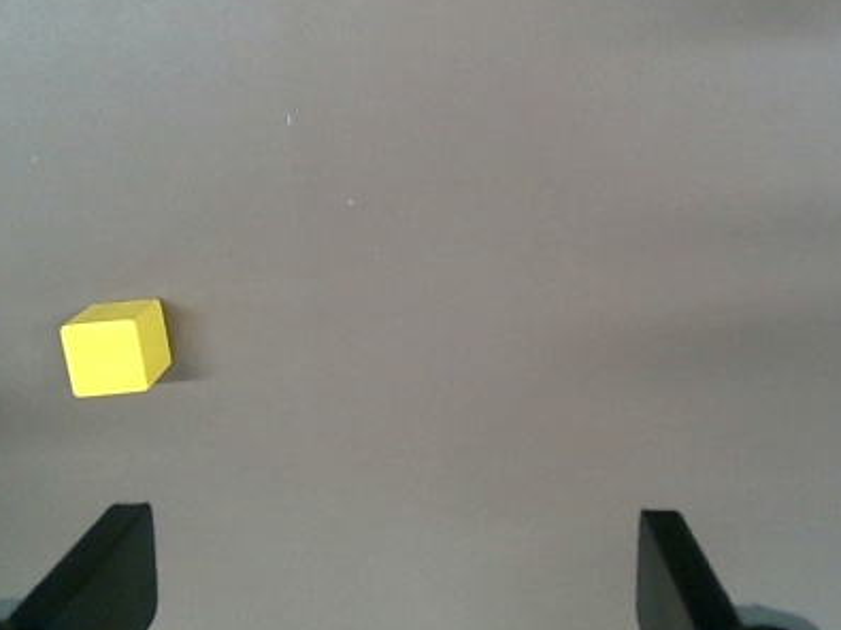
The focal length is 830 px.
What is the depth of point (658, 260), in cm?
56.0
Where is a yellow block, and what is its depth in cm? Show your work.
Position in the image: (116, 343)
Endpoints: (66, 356), (167, 340)
Size in pixels = sqrt((167 - 66)^2 + (356 - 340)^2) = 102 px
Actual size ≈ 6.3 cm
Distance from the camera = focal length * actual size / size in pixels = 830 * 6.3 / 102 = 51.3 cm
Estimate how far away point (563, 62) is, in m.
0.534
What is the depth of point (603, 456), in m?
0.589
